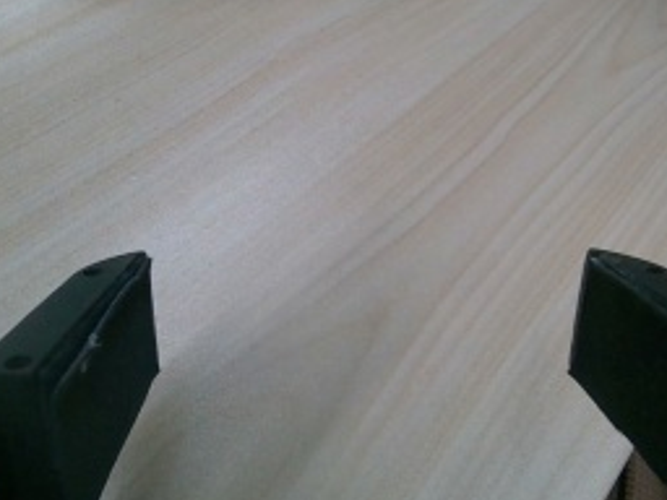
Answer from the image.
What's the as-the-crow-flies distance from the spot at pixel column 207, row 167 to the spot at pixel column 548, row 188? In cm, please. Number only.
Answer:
10.5
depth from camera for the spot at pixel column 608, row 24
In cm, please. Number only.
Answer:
22.2
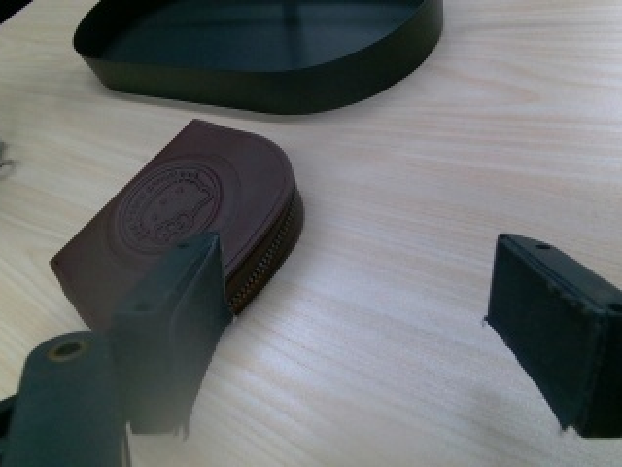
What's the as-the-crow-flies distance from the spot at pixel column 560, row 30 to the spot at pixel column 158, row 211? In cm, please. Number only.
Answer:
22.9
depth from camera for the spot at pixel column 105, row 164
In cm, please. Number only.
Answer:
27.1
